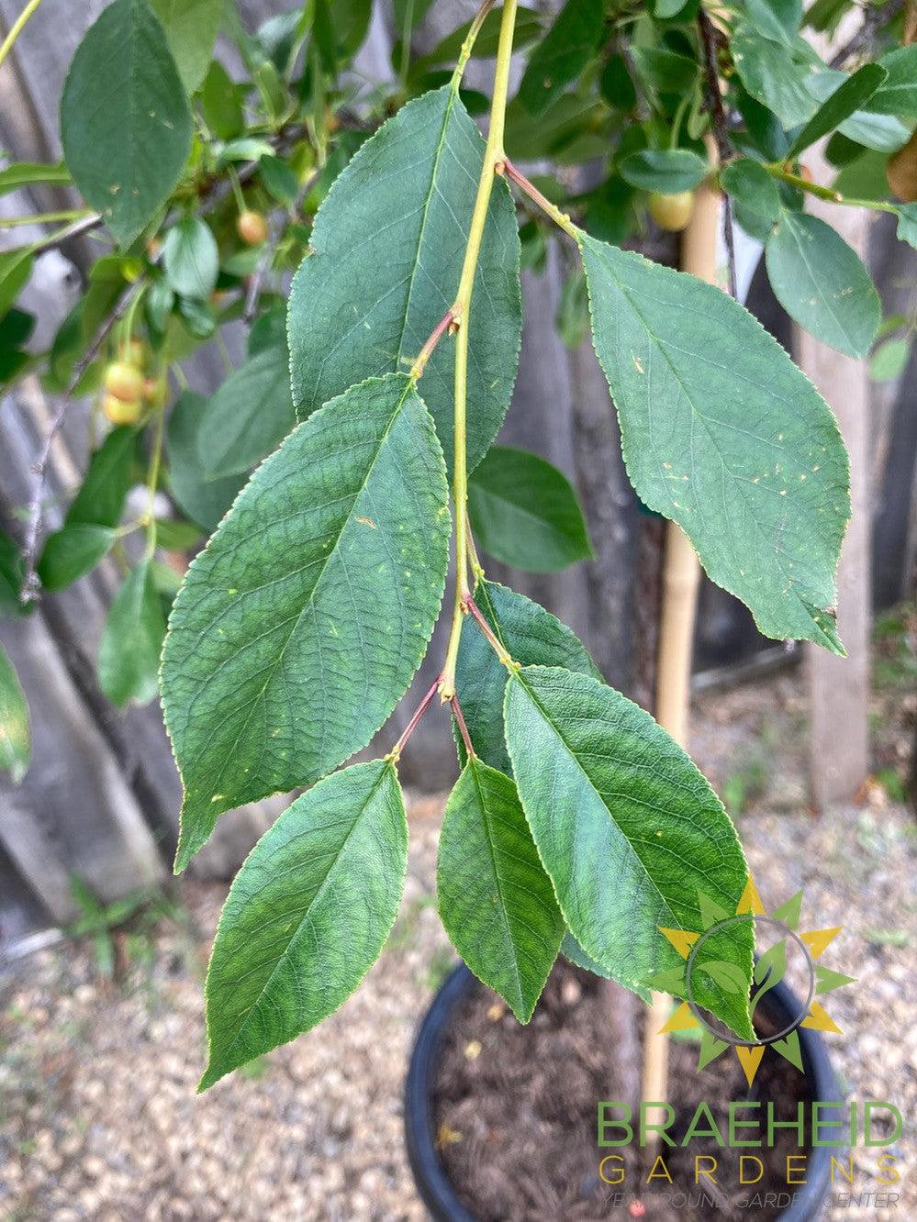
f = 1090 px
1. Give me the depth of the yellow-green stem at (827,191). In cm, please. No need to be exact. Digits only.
29
